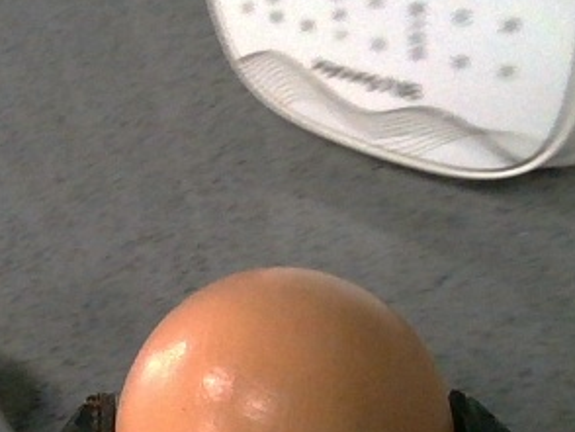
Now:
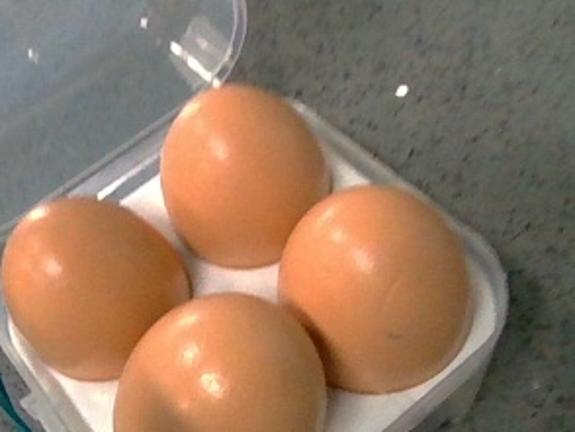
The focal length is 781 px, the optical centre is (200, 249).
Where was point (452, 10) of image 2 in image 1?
[2, 207]
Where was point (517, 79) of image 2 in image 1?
[45, 246]
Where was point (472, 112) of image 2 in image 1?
[16, 278]
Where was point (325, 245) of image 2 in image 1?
out of view
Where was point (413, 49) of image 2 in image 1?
out of view
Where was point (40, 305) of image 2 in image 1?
out of view
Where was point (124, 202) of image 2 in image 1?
out of view
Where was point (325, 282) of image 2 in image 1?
out of view
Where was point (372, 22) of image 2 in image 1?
out of view
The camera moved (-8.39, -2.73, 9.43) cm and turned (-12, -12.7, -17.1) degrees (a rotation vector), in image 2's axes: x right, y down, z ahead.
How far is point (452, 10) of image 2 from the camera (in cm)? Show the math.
In image 1: (2, 207)
Lens distortion: small
Corrected for the turn = (2, 207) rotated by (12, 12.7, 17.1) degrees = (219, 12)
Disparity in x = 219 - 452 = -233 px
Pixels from centre = 219 - 200 = 19 px
Depth = (focal length × move right - pixels from centre × move ahead) / disparity = (781 × (-8.39) - 19 × 9.43) / (-233) = (-6552.59 - 179.17) / (-233) = -6731.76 / (-233) = 28.9 cm
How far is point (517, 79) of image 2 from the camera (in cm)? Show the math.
In image 1: (45, 246)
Lens distortion: small
Corrected for the turn = (45, 246) rotated by (12, 12.7, 17.1) degrees = (249, 63)
Disparity in x = 249 - 517 = -268 px
Pixels from centre = 249 - 200 = 49 px
Depth = (focal length × move right - pixels from centre × move ahead) / disparity = (781 × (-8.39) - 49 × 9.43) / (-268) = (-6552.59 - 462.07) / (-268) = -7014.66 / (-268) = 26.2 cm
